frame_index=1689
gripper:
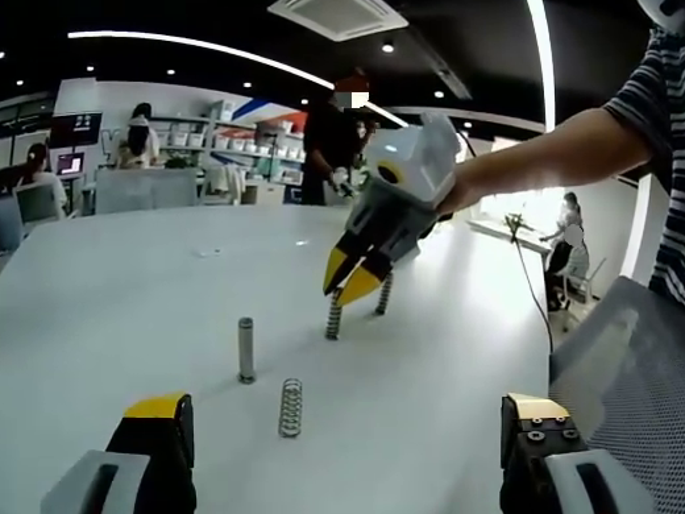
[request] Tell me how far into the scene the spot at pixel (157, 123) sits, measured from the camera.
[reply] It's roughly 329.7 cm from the lens.
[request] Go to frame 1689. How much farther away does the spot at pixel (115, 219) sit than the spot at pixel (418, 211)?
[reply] It's 41.1 cm deeper.
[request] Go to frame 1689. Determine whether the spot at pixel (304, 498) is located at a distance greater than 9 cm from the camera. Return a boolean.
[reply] True
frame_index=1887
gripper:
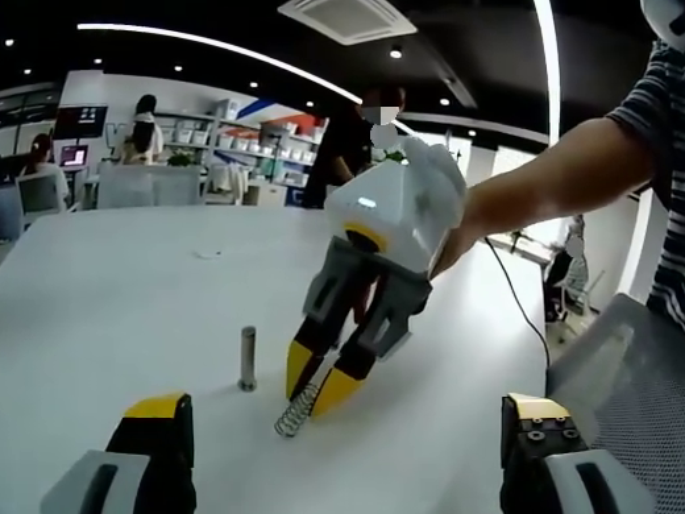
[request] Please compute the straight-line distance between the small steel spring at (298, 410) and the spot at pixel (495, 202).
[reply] About 25.0 cm apart.
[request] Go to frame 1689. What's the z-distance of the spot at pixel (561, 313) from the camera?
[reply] Estimated at 277.0 cm.
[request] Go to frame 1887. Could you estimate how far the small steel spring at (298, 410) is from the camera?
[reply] It's roughly 18.0 cm from the lens.
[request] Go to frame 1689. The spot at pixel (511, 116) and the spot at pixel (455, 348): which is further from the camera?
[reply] Looks like the spot at pixel (511, 116).
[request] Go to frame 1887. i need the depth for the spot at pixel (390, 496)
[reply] Roughly 13.0 cm from the viewpoint.
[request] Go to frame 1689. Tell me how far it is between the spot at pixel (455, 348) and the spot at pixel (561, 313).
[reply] Somewhere around 372.1 cm.
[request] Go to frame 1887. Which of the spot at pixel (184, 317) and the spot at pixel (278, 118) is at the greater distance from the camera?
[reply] The spot at pixel (278, 118), I'd say.
